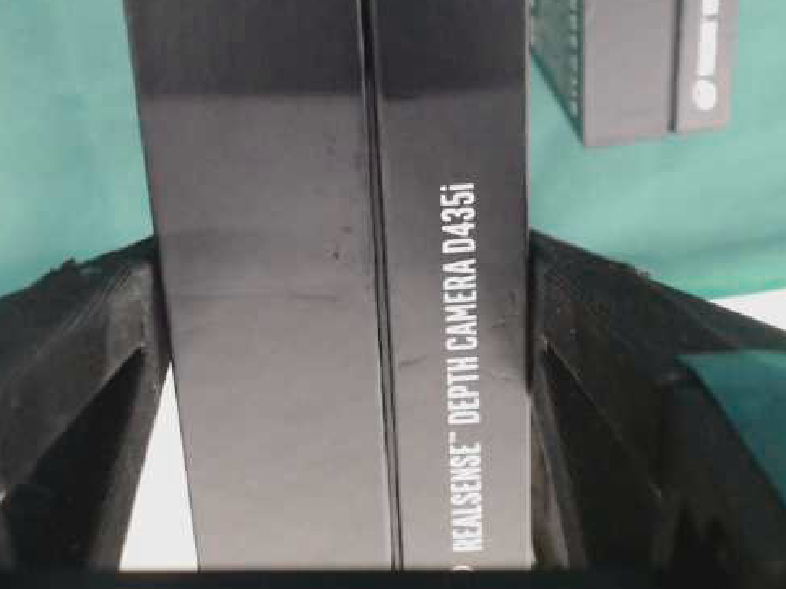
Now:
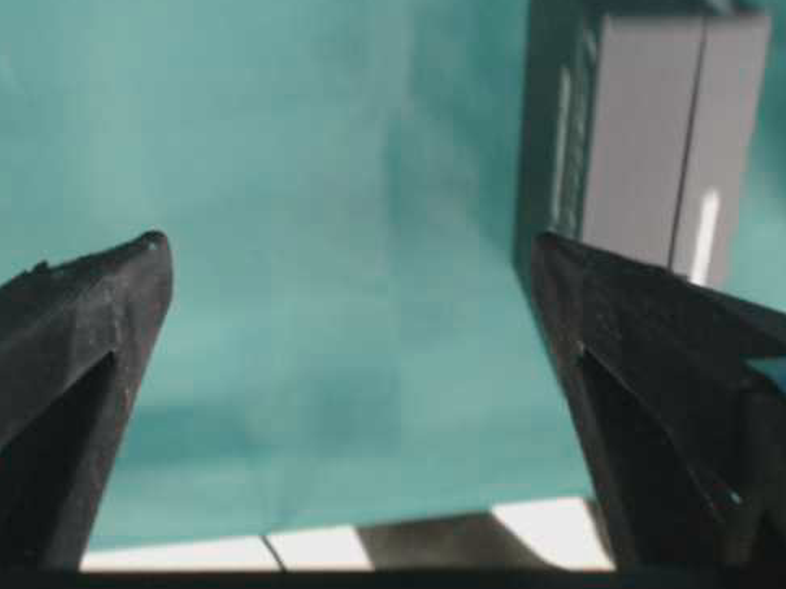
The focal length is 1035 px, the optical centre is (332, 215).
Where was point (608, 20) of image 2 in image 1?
out of view
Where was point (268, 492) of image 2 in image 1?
hidden
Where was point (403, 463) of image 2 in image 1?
hidden
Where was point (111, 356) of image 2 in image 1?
on the gripper
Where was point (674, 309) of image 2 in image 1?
on the gripper
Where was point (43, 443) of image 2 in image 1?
on the gripper
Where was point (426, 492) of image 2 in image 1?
hidden
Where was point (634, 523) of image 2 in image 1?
on the gripper
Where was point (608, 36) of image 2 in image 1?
out of view
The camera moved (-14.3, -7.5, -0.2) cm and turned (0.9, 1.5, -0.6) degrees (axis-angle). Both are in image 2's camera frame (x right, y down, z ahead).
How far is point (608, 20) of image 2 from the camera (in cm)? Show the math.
Same point in image 1: out of view, so can't triangulate
Depth ≈ 30.4 cm
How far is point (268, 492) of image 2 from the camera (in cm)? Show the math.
Same point in image 1: hidden, so can't triangulate
Depth ≈ 50.1 cm
